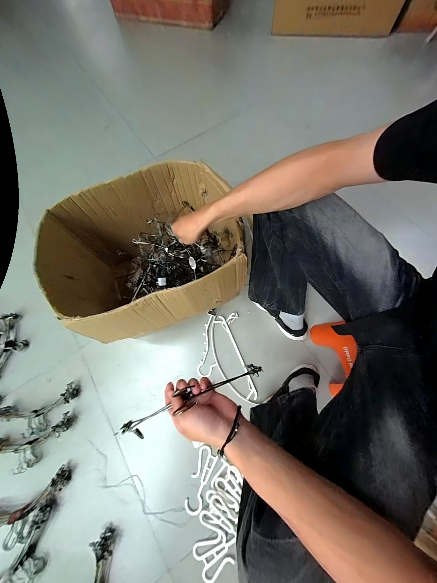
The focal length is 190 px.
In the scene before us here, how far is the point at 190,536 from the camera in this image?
0.597 meters

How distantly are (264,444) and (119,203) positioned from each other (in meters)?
0.782

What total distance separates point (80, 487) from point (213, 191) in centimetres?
111.8

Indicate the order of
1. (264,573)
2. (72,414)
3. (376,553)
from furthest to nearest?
(72,414) > (264,573) > (376,553)

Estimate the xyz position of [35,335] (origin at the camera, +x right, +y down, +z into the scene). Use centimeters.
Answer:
(-80.0, 19.1, 83.5)

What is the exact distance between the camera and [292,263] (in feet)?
1.605

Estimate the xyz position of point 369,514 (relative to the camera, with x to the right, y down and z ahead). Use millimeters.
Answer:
(189, 278, 238)

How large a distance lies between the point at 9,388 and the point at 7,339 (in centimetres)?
19.7

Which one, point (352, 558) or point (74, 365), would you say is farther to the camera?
point (74, 365)

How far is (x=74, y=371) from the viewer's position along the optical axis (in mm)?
780

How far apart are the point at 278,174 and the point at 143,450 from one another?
0.930m

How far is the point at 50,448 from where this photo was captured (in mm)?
687

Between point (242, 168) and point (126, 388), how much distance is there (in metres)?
1.633

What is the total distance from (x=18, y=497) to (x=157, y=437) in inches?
18.78

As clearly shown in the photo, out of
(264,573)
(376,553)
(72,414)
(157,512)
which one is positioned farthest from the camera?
(72,414)

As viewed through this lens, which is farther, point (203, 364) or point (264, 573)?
point (203, 364)

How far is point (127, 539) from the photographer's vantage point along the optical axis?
594mm

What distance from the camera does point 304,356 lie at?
76.5cm

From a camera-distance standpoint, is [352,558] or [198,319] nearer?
[352,558]

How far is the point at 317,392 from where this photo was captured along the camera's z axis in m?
0.697

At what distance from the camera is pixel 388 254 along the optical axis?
0.403m

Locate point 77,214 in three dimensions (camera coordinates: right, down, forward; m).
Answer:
(-0.467, -0.255, 0.631)

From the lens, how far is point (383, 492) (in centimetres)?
28.1
